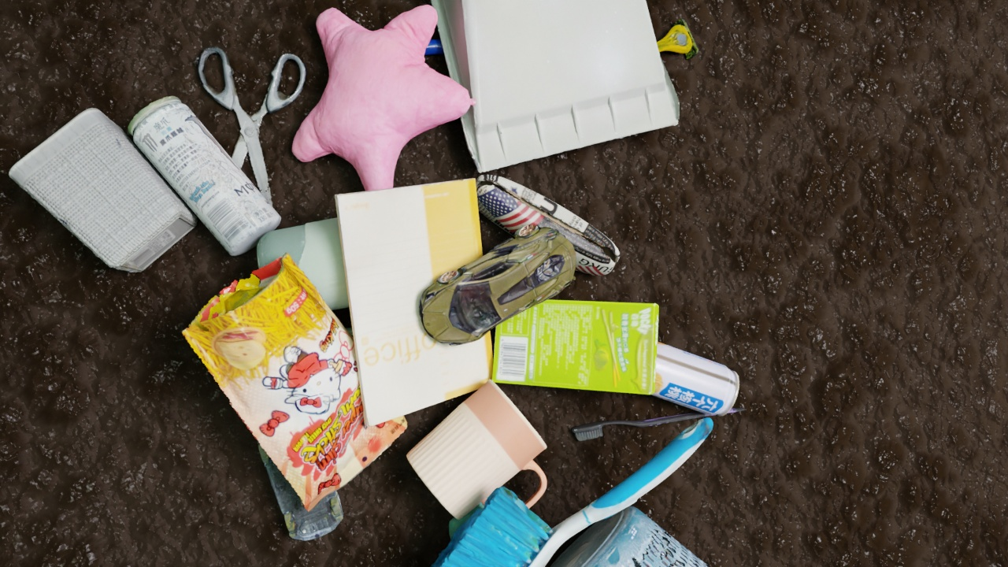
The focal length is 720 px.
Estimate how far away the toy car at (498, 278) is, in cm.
66.8
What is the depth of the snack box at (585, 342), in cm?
69.4
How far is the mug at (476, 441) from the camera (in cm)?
67.7
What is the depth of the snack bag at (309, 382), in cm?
62.7
